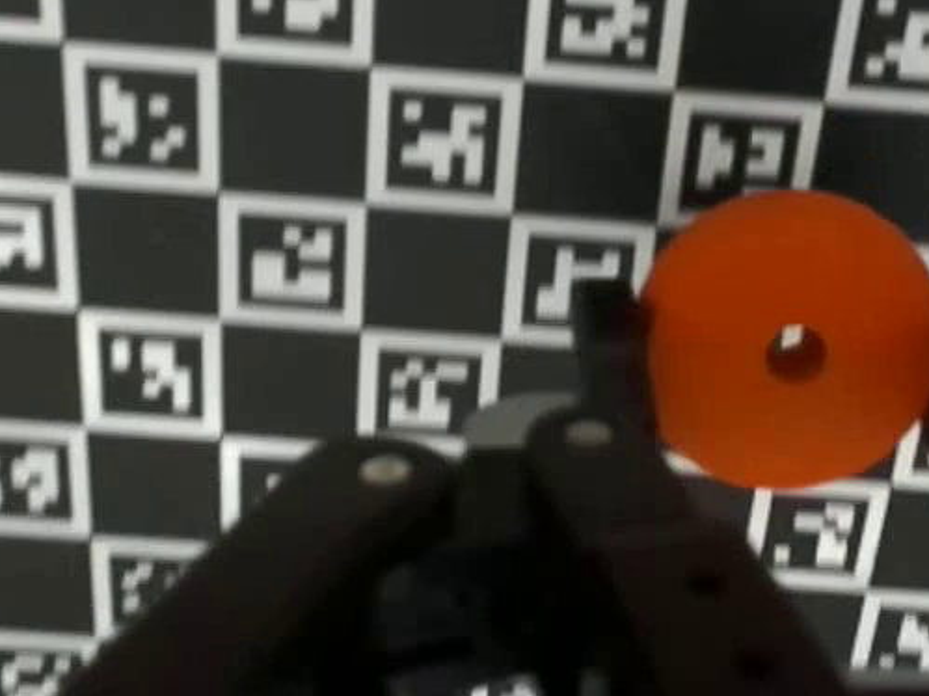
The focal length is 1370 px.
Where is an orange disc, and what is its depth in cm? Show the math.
Position in the image: (788, 293)
Edge pixels: (784, 192), (806, 484)
Span in the image = √((806 - 784)² + (484 - 192)²) = 293 px
Real span ≈ 3.4 cm
Depth = focal length · real span / span in the image = 1370 · 3.4 / 293 = 15.9 cm
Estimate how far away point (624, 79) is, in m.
0.178
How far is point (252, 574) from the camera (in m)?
0.104
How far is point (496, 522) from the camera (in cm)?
12.0
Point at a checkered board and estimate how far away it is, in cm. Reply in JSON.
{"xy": [201, 103], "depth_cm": 18.0}
